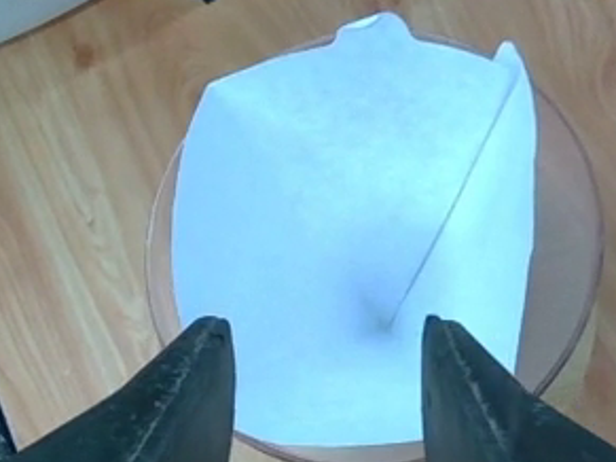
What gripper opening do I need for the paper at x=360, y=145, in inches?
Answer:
roughly 3.5 in
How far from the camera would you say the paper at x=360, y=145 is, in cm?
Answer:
Maybe 23.8 cm.
